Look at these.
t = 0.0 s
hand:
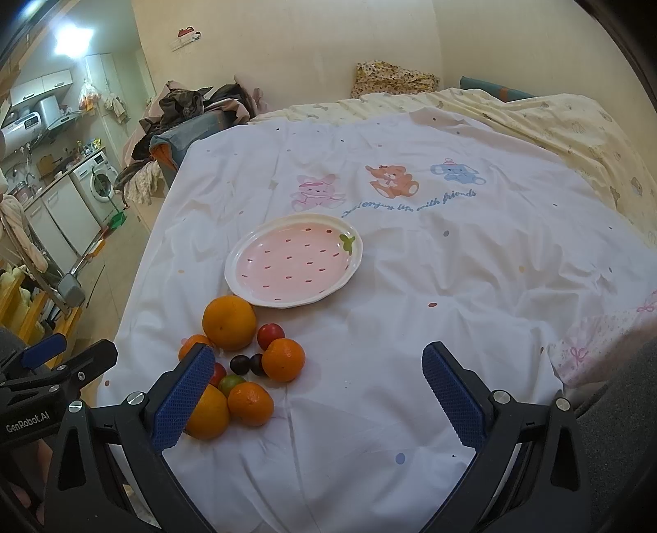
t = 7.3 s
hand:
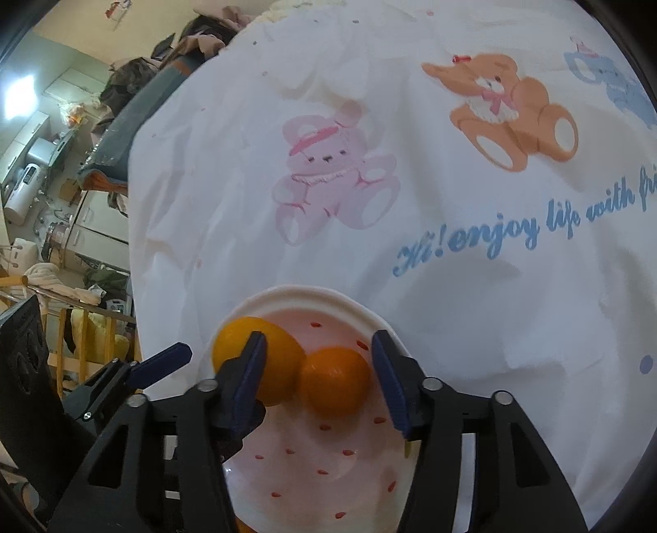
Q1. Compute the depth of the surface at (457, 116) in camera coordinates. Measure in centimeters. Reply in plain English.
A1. 13.0 centimetres, roughly.

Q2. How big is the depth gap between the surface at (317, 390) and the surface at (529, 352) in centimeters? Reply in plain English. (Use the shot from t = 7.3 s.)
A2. 3.8 centimetres farther.

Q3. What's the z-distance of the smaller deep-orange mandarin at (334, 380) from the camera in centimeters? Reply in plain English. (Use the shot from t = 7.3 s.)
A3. Estimated at 11.7 centimetres.

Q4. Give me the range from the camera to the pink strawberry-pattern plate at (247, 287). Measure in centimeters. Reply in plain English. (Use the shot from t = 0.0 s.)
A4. About 33.8 centimetres.

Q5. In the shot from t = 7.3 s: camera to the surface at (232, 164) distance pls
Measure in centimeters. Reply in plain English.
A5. 27.1 centimetres.

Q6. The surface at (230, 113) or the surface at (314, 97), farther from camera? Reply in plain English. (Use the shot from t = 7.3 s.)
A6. The surface at (230, 113), by depth.

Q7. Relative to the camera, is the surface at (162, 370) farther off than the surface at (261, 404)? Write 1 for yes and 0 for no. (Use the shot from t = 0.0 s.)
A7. 1

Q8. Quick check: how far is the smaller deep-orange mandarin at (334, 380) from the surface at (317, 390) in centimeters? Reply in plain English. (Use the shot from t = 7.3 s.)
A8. Estimated: 1.2 centimetres.

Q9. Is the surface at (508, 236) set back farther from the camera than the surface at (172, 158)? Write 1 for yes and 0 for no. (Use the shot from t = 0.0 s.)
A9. 0

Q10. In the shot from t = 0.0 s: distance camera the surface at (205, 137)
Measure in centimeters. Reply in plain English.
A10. Approximately 69.7 centimetres.

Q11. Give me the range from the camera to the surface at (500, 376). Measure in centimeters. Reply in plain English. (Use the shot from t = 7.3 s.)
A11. Its depth is about 8.8 centimetres.

